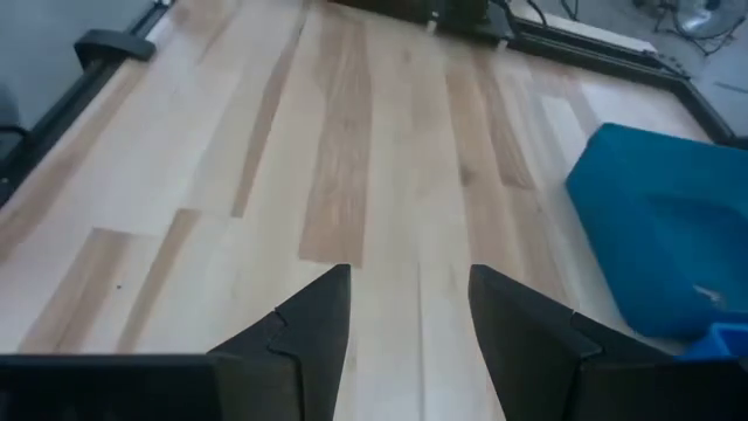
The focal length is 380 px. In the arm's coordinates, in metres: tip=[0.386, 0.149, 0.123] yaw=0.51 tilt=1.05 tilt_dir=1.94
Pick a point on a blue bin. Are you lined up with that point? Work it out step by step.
Blue bin: at (658, 185)
Spot straight below the gripper: (334, 396)
Offset right in the image ≈ 0.341 m
Offset up in the image ≈ 0.231 m
Image right, in the arm's axes = (cos(yaw), sin(yaw)) = (cos(0.51), sin(0.51)) = (0.873, 0.488)
Image up, in the arm's axes = (-sin(yaw), cos(yaw)) = (-0.488, 0.873)
Move = offset right · image right + offset up · image up = 0.341 · (0.873, 0.488) + 0.231 · (-0.488, 0.873) = (0.185, 0.368) m
New position = tip + move = (0.386, 0.149) + (0.185, 0.368) = (0.571, 0.517) m
Distance to move = √(0.185² + 0.368²) = 0.412 m
Lined up (within 0.02 m)? 0.412 ≥ 0.02, so no
